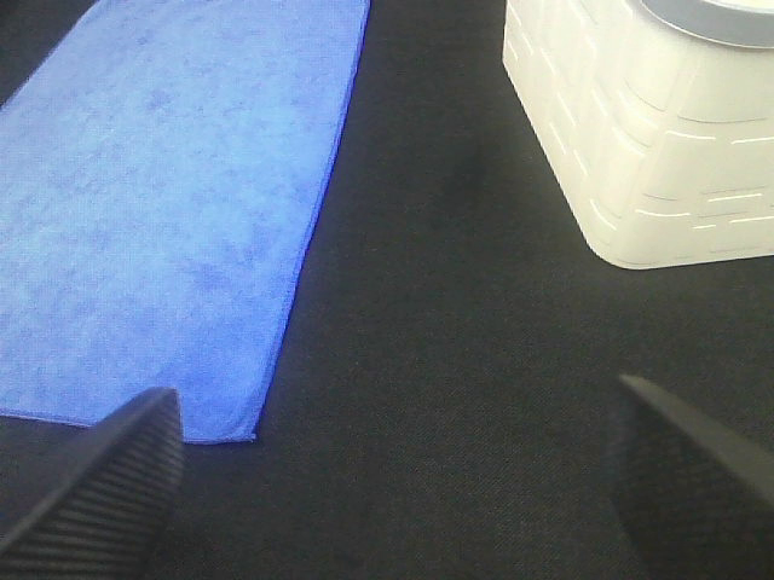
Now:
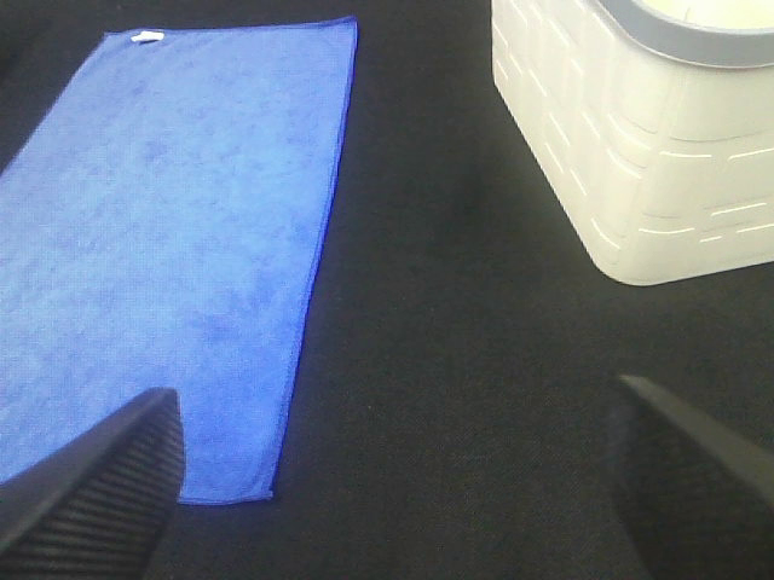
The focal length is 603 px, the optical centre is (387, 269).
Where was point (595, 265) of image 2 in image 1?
[588, 245]
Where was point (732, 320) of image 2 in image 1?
[717, 309]
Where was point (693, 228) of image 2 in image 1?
[689, 213]
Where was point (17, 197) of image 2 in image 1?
[15, 133]
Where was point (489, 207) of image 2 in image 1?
[488, 183]
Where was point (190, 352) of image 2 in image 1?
[181, 297]
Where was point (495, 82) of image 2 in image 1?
[503, 62]
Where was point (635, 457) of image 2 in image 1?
on the gripper
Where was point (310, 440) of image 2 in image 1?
[295, 391]
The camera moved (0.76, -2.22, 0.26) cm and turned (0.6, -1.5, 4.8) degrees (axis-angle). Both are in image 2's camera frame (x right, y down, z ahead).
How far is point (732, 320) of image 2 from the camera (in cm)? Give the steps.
Match in image 1: (717, 309)
Lens distortion: small
With the camera's turn undone = (717, 309) rotated by (-0.6, 1.5, -4.8) degrees = (740, 287)
Disparity in y = 287 − 320 = -33 px
Pixels from centre = 287 − 269 = 18 px
Depth = (focal length × move down − pixels from centre × move ahead) / disparity = (603 × (-2.22) − 18 × 0.26) / (-33) = (-1338.66 − 4.68) / (-33) = -1343.34 / (-33) = 40.7 cm
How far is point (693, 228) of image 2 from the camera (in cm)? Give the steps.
Match in image 1: (689, 213)
Lens distortion: small
With the camera's turn undone = (689, 213) rotated by (-0.6, 1.5, -4.8) degrees = (703, 193)
Disparity in y = 193 − 228 = -35 px
Pixels from centre = 193 − 269 = -76 px
Depth = (focal length × move down − pixels from centre × move ahead) / disparity = (603 × (-2.22) − (-76) × 0.26) / (-35) = (-1338.66 − (-19.76)) / (-35) = -1318.9 / (-35) = 37.7 cm
